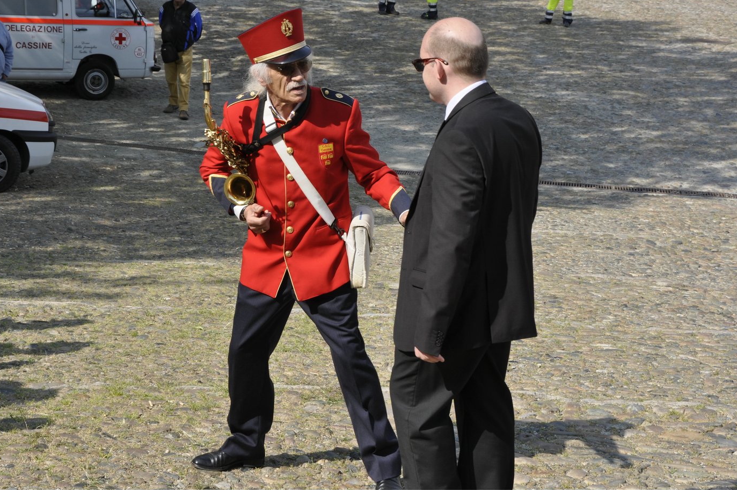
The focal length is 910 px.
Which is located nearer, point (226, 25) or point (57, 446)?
point (57, 446)

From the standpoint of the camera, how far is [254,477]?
176 inches

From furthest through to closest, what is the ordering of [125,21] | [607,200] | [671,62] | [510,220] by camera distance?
[671,62] → [125,21] → [607,200] → [510,220]

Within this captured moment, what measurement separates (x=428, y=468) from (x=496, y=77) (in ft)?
50.3

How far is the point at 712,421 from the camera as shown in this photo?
5.47 meters

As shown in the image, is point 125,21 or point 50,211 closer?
point 50,211

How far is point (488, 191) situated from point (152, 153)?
10225 mm

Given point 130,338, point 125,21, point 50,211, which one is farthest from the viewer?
point 125,21

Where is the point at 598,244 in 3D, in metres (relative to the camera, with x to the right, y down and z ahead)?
(2.43, -0.01, 9.69)

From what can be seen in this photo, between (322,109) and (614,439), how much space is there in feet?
8.25

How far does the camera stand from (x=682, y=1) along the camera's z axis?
24.5m

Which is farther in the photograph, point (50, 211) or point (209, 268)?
point (50, 211)

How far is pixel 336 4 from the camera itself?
75.8 ft

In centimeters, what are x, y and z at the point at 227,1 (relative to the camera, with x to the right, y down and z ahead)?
(-351, -607, 2256)

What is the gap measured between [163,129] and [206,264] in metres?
6.57

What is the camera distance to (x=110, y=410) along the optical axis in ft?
16.7

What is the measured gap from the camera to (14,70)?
604 inches

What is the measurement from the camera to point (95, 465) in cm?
443

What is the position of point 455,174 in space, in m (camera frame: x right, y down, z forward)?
(0.30, -0.24, 3.16)

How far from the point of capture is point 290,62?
4.09 meters

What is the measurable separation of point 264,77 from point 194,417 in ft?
6.73

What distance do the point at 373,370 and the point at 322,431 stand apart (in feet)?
3.34

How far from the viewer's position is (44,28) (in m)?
15.3
